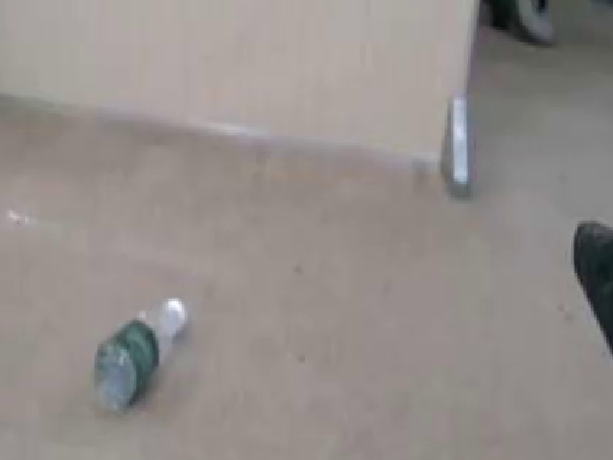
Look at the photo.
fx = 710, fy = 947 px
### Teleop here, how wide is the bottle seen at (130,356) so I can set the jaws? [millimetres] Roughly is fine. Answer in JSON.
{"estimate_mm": 64}

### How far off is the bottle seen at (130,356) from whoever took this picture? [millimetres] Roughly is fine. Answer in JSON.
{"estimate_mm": 817}

